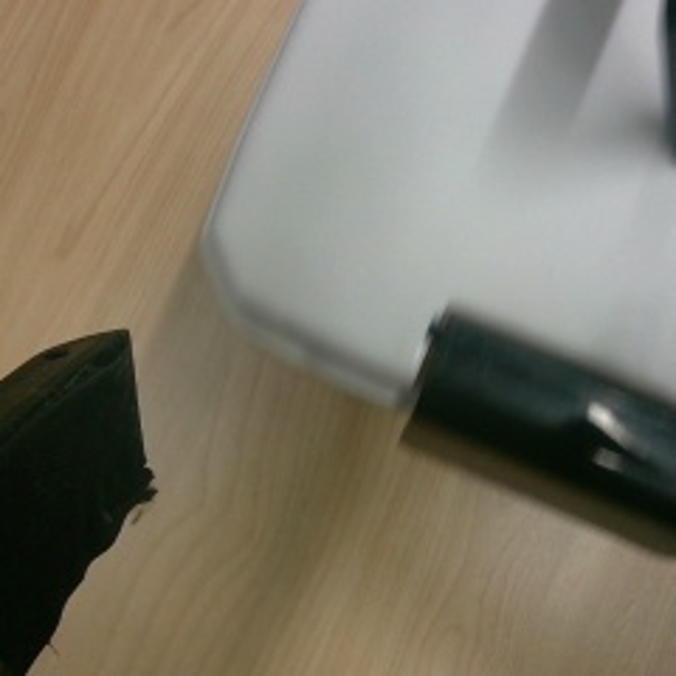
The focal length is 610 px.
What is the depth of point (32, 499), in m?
0.07
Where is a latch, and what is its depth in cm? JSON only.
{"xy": [573, 446], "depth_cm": 11.1}
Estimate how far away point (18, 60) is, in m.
0.29
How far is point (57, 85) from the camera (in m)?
0.28
